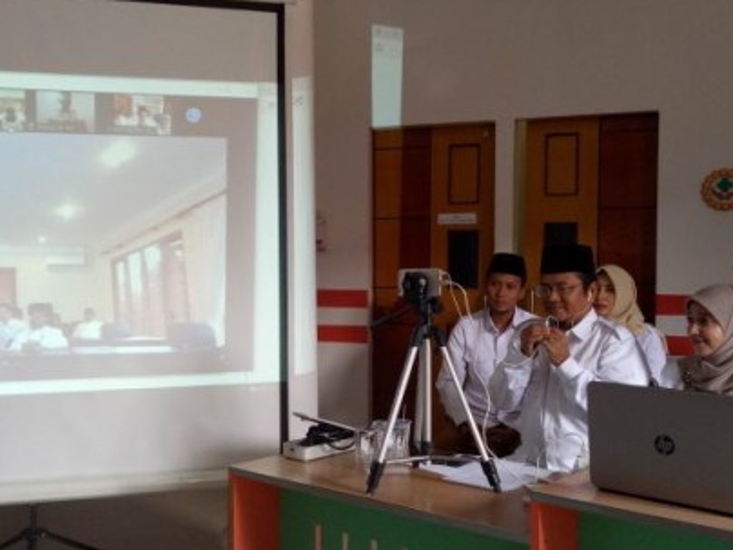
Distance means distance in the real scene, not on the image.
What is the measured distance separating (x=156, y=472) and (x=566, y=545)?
5.46 feet

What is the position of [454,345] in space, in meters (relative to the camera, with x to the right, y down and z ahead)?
(0.39, 0.32, 3.82)

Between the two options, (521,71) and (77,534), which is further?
(521,71)

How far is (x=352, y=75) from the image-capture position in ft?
17.6

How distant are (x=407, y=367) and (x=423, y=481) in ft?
1.04

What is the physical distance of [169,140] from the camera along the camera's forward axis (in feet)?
10.2

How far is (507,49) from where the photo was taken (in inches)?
192

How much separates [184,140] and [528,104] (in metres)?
2.34

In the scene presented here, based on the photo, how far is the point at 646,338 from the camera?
373 centimetres

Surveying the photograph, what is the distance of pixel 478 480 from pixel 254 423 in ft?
3.81

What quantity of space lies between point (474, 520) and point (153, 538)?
253 centimetres

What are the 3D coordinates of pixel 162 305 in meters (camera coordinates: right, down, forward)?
(-0.75, 0.11, 3.13)

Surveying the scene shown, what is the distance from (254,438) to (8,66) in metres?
1.58

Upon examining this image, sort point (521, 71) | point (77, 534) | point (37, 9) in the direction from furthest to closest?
point (521, 71), point (77, 534), point (37, 9)

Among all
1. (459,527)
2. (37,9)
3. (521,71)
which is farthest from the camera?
(521,71)

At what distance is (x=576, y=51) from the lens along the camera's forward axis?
468 centimetres

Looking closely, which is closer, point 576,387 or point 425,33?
point 576,387

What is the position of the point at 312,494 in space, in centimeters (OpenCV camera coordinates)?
(-15, 62, 239)

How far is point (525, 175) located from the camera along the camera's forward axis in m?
4.92

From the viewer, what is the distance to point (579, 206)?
15.7 ft

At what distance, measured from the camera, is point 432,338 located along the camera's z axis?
2.44 meters

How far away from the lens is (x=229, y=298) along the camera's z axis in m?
3.21

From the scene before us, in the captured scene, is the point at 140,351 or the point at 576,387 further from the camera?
the point at 140,351
